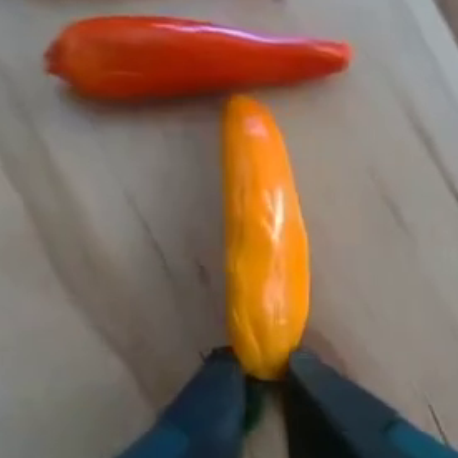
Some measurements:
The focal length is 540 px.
**Question:** distance camera the pepper at <126, 57>
**Answer:** Estimated at 3.9 inches.

**Question:** Estimate the pepper at <126, 57>'s real width, not how big it looks in the image.
**Answer:** My estimate is 0.5 inches.

